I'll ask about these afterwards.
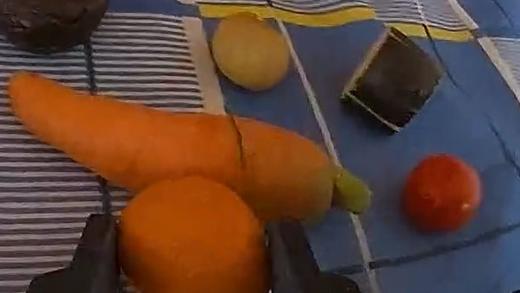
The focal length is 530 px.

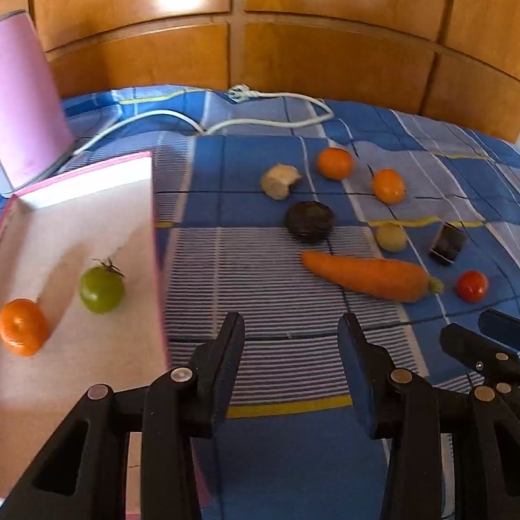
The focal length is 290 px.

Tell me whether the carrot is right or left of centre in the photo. Right
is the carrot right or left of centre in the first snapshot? Left
